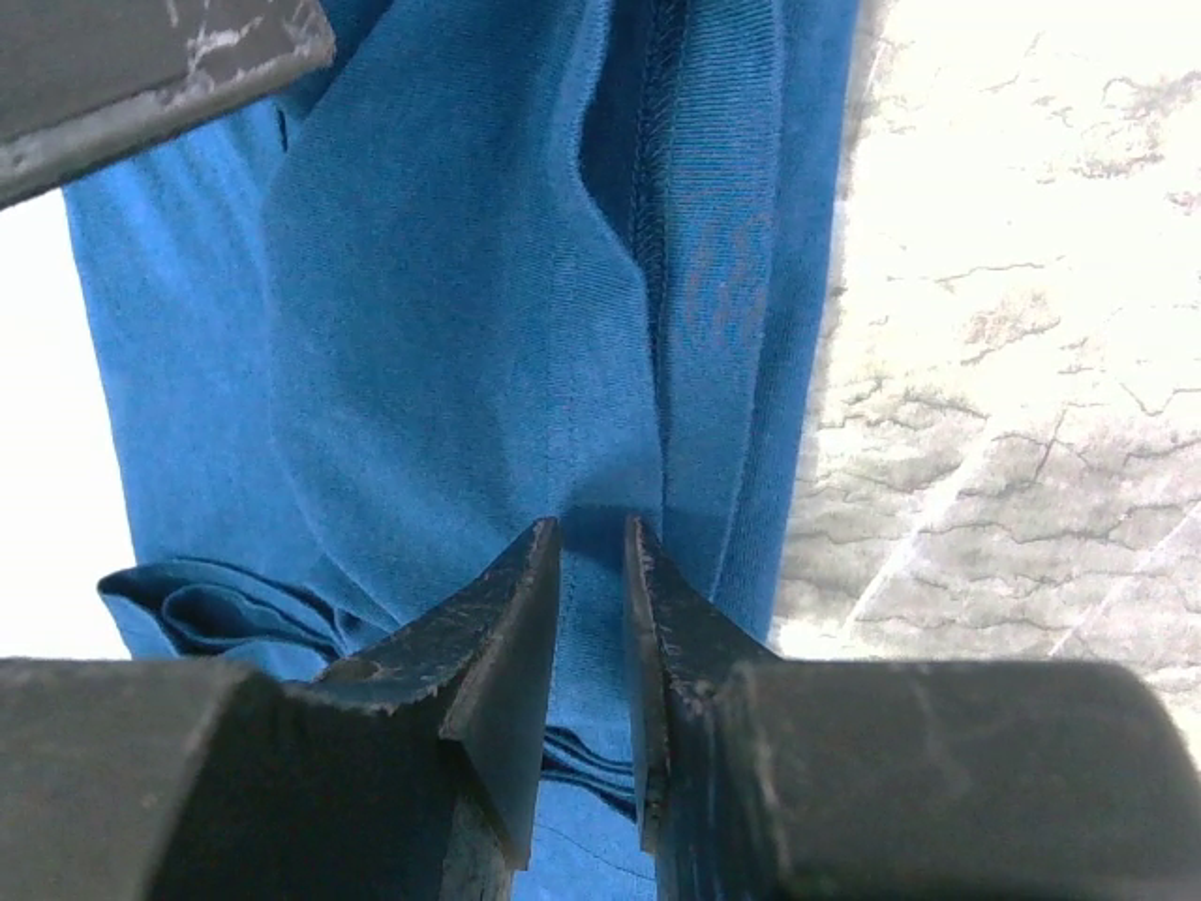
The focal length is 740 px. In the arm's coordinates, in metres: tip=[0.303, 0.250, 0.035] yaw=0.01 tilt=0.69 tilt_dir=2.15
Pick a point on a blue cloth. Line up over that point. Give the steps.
Blue cloth: at (481, 282)
Where the gripper would land: (591, 536)
Offset right in the picture ≈ -0.023 m
Offset up in the picture ≈ 0.050 m
Picture right, in the arm's axes = (cos(yaw), sin(yaw)) = (cos(0.01), sin(0.01)) = (1.000, 0.010)
Picture up, in the arm's axes = (-sin(yaw), cos(yaw)) = (-0.010, 1.000)
Move = offset right × picture right + offset up × picture up = -0.023 × (1.000, 0.010) + 0.050 × (-0.010, 1.000) = (-0.024, 0.050) m
Goal = tip + move = (0.303, 0.250) + (-0.024, 0.050) = (0.279, 0.300) m
Distance to move = √((-0.024)² + 0.050²) = 0.055 m
Already lined up (within 0.02 m)? 0.055 ≥ 0.02, so no
